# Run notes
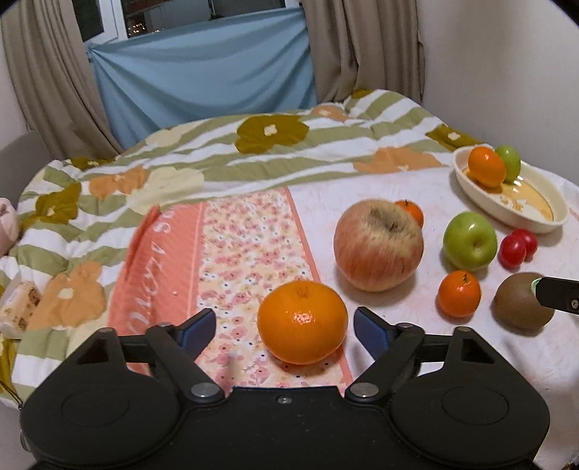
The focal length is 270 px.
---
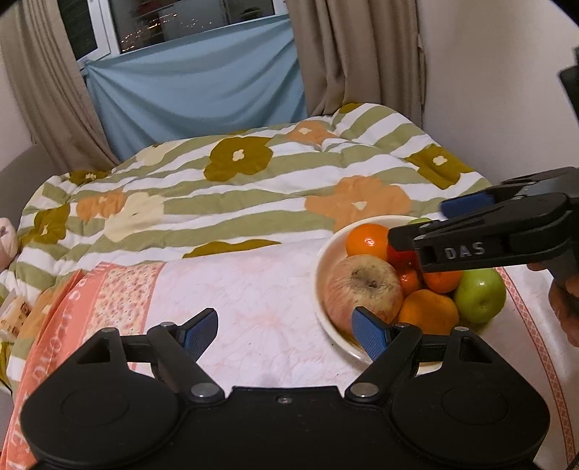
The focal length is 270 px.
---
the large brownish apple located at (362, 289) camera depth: 8.2 inches
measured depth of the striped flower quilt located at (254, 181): 31.9 inches
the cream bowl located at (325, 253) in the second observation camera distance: 11.5 inches
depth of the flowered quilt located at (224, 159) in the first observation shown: 32.3 inches
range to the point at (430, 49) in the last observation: 34.2 inches
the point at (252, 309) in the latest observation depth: 11.5 inches
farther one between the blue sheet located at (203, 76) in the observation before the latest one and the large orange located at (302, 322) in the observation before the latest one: the blue sheet
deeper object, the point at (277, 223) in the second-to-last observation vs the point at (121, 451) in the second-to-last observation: the point at (277, 223) in the second-to-last observation
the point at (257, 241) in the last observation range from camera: 25.1 inches
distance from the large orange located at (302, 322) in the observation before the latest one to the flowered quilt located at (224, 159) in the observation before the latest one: 30.6 inches
